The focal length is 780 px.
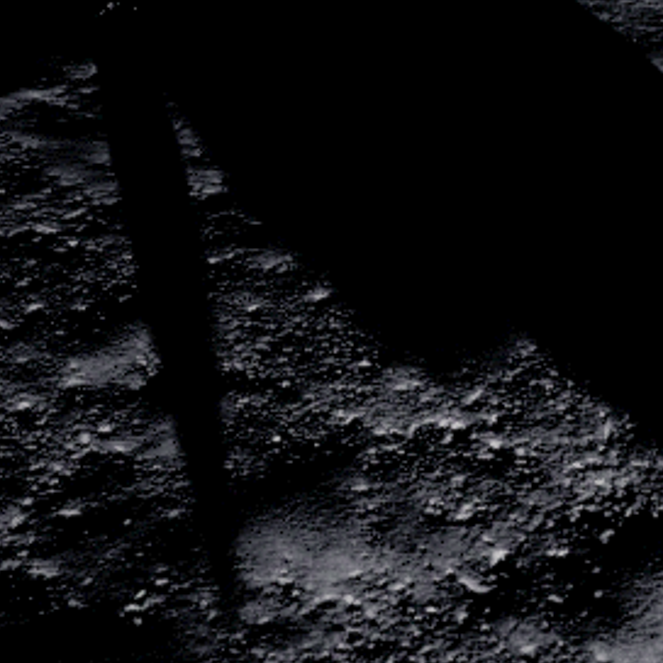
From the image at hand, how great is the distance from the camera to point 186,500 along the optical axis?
17.3 ft

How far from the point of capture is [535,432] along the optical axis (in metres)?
5.57

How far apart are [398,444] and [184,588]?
1.71m

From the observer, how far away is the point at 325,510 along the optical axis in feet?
17.0

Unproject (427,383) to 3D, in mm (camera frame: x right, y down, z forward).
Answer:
(751, 391, 5946)

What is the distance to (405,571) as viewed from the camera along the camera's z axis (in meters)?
4.84

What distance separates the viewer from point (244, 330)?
6.40 metres

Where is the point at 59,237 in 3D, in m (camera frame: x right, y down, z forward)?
(-2.47, -0.87, 7.27)

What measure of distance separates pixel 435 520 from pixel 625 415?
5.57 ft

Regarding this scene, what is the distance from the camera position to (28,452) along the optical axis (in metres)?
5.56

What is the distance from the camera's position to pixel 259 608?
472 cm

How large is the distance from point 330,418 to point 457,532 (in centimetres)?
127

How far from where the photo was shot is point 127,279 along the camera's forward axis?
6.85 meters

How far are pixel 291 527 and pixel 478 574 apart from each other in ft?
3.99

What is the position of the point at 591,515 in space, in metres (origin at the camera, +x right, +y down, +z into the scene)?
(1.71, 1.19, 5.07)

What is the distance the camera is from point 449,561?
4.88m

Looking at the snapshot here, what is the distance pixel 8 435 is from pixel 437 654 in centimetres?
330

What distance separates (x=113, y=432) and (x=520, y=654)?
310 cm
